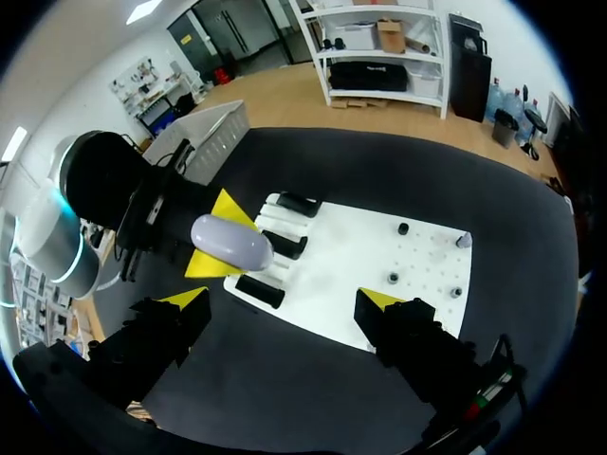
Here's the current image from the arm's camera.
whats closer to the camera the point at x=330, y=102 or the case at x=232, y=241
The case at x=232, y=241.
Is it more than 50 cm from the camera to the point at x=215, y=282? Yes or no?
No.
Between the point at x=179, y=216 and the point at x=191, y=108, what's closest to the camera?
The point at x=179, y=216.
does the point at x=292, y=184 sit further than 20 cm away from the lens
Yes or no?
Yes.
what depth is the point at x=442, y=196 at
22 cm.
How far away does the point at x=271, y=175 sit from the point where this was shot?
34 cm.
